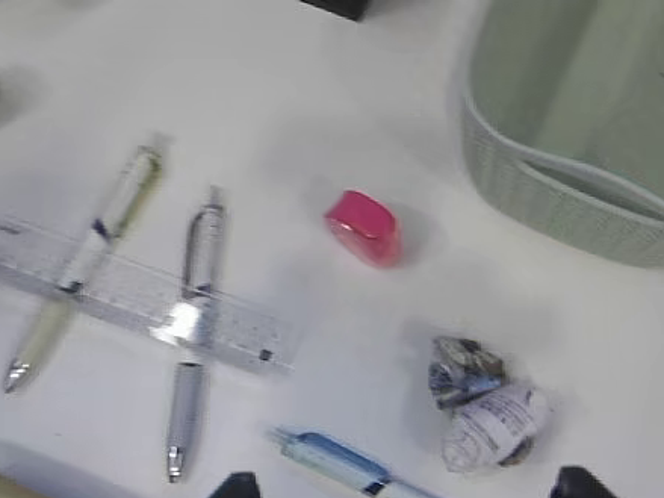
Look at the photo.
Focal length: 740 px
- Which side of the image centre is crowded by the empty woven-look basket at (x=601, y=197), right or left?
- Right
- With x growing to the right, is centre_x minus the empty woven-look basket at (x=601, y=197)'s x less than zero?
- Yes
